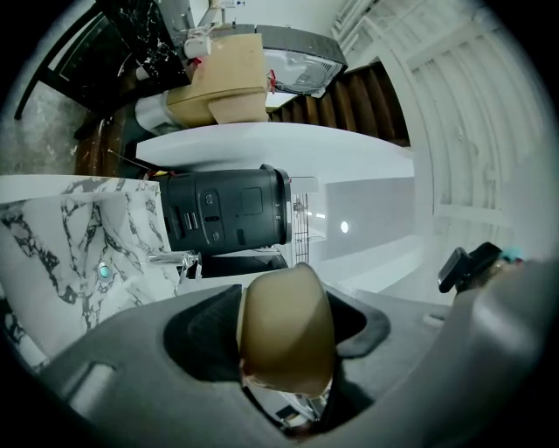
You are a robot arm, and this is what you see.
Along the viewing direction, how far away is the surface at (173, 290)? 36.0 centimetres.
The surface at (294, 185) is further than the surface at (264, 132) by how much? 142.9 centimetres.
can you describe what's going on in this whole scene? it's a sideways wide-angle view of an indoor room, with a gripper holding a smooth tan object up close. past it there's a dark grey bin, a white and black marble-patterned surface, and some cardboard. the walls are mostly white and there's dark brown wood in a couple of spots.
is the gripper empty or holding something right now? it's holding a smooth tan object between its dark pads.
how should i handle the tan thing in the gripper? keep a gentle, steady grip so it doesn't get squashed or slip out.
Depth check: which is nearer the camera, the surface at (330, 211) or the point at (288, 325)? The point at (288, 325).
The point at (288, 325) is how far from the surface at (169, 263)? 39.2 centimetres.
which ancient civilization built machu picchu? the inca
